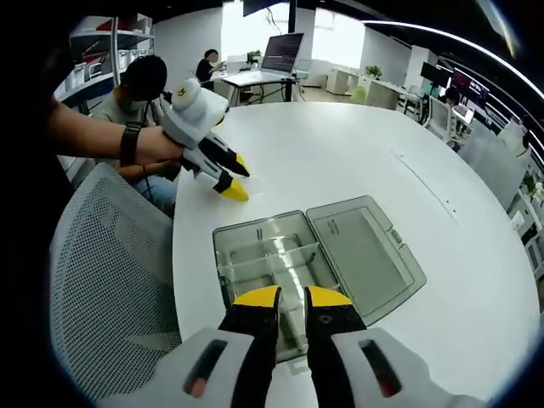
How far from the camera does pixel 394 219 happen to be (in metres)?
0.290

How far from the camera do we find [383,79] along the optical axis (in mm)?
3886

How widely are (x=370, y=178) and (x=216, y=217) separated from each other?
1.053ft

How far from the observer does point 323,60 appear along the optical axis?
11.397 ft

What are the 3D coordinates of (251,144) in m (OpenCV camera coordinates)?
(-0.089, -0.163, 0.434)

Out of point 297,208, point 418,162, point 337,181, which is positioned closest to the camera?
point 297,208

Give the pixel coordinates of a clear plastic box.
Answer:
(270, 268)

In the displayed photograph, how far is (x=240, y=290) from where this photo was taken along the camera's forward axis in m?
0.202

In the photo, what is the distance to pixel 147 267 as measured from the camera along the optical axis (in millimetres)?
190

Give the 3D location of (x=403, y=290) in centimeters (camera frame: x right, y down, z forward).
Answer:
(14.4, 10.2, 17.0)

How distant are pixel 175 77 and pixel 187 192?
4.613 meters

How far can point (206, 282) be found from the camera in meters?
0.204

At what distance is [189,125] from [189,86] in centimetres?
4.8

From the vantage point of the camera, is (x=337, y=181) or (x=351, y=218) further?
(x=337, y=181)

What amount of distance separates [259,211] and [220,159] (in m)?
0.113

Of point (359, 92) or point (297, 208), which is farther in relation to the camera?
point (359, 92)

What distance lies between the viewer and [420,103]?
2.596 m

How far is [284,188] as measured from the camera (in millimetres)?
327
